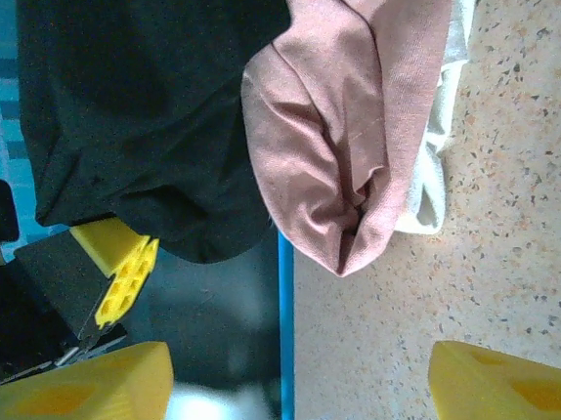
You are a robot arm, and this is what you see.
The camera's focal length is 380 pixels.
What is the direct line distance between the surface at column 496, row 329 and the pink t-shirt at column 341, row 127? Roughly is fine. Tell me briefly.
It's about 0.10 meters.
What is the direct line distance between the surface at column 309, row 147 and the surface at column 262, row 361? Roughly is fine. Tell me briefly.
It's about 0.46 meters.
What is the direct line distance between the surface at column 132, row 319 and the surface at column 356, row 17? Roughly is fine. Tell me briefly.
It's about 0.48 meters.
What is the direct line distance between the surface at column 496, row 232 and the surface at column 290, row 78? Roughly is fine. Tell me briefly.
It's about 0.10 meters.
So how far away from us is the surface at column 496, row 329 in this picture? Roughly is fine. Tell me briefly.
The camera is 0.14 meters from the surface at column 496, row 329.
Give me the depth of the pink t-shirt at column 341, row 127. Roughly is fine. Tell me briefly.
The camera is 0.17 meters from the pink t-shirt at column 341, row 127.
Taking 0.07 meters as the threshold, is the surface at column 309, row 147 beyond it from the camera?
Yes.
